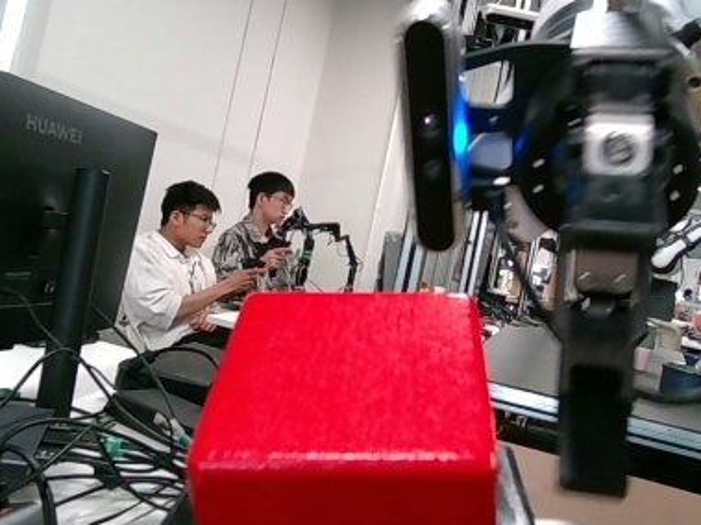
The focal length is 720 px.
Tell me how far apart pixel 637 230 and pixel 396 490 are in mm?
150

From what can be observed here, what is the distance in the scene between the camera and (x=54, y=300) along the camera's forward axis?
890 millimetres

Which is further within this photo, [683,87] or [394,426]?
[683,87]

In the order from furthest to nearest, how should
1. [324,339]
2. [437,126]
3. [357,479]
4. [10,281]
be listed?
1. [10,281]
2. [437,126]
3. [324,339]
4. [357,479]

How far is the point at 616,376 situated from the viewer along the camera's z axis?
242 mm

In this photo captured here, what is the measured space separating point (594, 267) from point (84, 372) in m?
1.10

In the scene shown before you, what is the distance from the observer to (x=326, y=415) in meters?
0.12

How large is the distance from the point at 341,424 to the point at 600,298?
0.14m

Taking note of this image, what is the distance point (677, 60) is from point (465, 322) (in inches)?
6.62

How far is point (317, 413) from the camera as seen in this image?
121 millimetres

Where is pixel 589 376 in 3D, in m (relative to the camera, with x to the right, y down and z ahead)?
(0.082, 0.039, 0.244)

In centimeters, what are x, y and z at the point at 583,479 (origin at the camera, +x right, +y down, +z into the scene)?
(8.4, 7.8, 25.8)

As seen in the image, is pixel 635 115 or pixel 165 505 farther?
pixel 165 505

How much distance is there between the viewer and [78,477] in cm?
80.2

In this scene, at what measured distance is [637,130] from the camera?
0.781 ft

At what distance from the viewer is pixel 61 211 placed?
957 millimetres

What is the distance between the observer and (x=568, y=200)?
24.7 centimetres

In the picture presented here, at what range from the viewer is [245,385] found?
0.13 metres

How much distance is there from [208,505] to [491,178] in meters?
0.20

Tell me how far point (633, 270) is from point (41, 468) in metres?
0.56

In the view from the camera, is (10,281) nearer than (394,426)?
No

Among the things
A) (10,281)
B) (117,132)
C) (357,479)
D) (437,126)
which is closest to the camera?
(357,479)

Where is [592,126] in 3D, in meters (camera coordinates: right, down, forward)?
(0.085, -0.048, 0.244)
